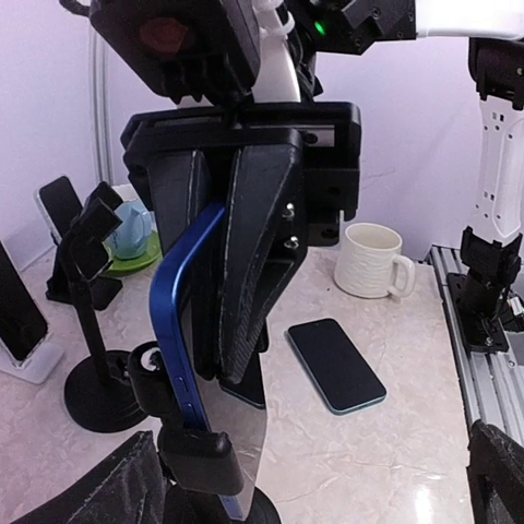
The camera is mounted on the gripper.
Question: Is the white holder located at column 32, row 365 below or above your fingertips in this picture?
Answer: Above

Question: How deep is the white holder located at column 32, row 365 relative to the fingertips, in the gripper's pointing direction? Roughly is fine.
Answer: 22 centimetres

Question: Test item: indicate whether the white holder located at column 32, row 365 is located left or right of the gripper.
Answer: Left

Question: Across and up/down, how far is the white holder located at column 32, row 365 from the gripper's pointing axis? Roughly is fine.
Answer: Left 34 centimetres, down 19 centimetres

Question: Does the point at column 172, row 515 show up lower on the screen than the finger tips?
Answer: Yes

